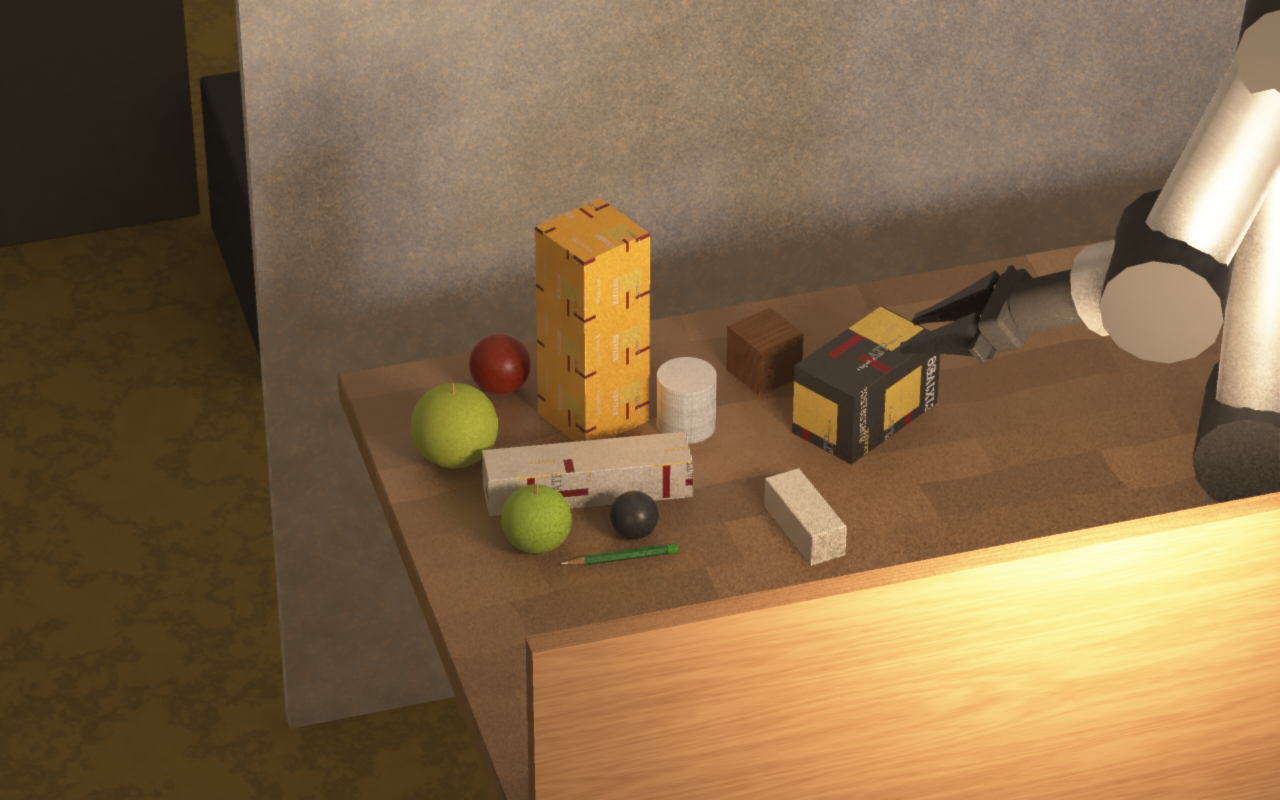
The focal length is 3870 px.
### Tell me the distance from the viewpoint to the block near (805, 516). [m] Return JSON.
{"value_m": 3.37}

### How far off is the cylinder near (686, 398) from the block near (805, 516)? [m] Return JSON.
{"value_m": 0.18}

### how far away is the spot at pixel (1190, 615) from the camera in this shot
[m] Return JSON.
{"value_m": 3.04}

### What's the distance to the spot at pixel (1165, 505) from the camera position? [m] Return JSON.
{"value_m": 3.43}

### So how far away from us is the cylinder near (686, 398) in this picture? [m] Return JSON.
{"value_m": 3.47}

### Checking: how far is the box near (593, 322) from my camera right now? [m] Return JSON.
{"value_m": 3.41}

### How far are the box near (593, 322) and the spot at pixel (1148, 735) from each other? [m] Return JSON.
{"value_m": 0.64}

